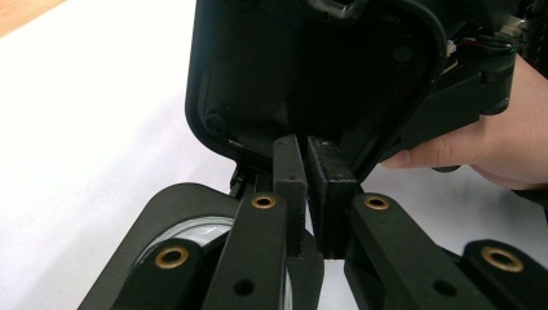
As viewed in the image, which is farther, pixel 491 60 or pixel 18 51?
pixel 18 51

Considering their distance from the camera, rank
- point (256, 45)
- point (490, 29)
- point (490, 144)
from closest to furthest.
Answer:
point (256, 45) → point (490, 29) → point (490, 144)

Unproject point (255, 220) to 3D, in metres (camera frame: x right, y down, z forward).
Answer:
(-0.004, 0.015, 0.067)

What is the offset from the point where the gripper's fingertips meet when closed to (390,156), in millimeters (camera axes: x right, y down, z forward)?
(48, -1, 28)

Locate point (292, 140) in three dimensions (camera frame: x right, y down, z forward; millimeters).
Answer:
(6, -5, 93)

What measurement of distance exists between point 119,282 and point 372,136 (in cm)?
9.7

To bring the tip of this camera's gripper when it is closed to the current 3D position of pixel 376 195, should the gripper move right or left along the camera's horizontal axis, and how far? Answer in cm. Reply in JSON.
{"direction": "right", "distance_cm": 1.8}

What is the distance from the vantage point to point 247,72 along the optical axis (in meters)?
0.091

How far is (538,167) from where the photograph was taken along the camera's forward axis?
15.1cm

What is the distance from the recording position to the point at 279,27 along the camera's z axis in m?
0.080

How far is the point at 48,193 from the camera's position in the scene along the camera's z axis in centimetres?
17.9

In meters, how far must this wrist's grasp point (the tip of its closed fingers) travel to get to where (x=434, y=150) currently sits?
0.081

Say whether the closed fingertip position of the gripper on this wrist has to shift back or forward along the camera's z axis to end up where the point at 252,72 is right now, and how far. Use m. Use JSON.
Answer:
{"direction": "back", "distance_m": 0.020}

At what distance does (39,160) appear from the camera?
18.9 centimetres

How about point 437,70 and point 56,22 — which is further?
point 56,22

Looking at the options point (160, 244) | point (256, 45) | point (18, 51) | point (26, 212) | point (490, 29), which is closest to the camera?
point (160, 244)

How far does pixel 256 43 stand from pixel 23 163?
0.195 meters

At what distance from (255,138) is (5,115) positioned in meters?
0.214

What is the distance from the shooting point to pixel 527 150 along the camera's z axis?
0.474 feet

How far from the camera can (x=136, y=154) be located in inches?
8.10

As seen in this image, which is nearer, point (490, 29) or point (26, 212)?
point (490, 29)

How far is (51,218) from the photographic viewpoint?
17.1 cm

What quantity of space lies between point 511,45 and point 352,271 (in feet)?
0.375

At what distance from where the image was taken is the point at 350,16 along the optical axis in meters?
0.073

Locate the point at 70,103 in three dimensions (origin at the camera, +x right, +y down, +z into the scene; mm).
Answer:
(-159, -40, 217)

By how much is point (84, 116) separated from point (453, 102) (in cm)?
24.3

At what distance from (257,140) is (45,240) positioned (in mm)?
155
